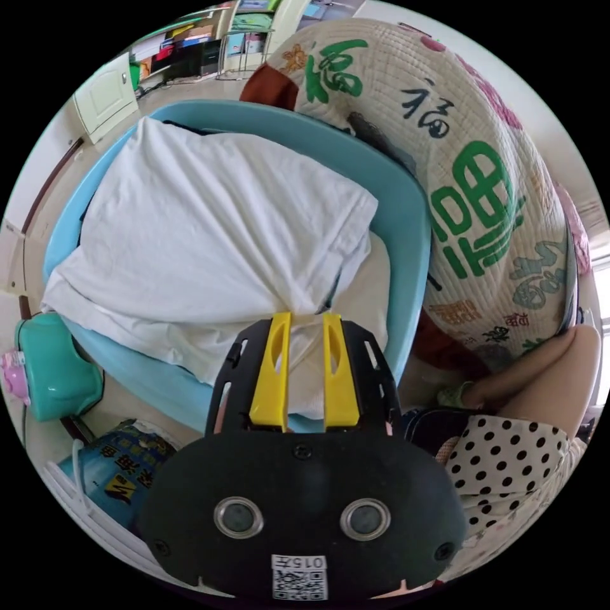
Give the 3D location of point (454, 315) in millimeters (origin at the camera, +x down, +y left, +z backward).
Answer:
(11, -385, -383)

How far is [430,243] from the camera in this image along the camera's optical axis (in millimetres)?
291

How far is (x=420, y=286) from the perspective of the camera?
0.28 m

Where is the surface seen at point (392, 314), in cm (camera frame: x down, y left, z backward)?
(0.7, -15.2, -30.6)

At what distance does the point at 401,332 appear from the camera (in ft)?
0.90

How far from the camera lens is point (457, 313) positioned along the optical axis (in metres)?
0.37

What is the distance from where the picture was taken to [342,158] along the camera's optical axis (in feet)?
1.06

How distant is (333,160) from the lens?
0.34m

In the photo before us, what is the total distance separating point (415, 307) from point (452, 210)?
0.19 metres

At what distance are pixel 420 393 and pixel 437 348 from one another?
0.775ft

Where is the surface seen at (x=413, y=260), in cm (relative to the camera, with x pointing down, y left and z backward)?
(-9.4, -19.8, -29.6)

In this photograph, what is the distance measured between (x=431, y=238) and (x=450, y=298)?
15.4 centimetres

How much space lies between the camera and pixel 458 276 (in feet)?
0.96

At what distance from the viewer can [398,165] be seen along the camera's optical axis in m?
0.28

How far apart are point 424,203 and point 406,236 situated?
0.263 ft

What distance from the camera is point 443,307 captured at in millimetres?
387

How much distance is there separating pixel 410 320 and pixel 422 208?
8.99 inches
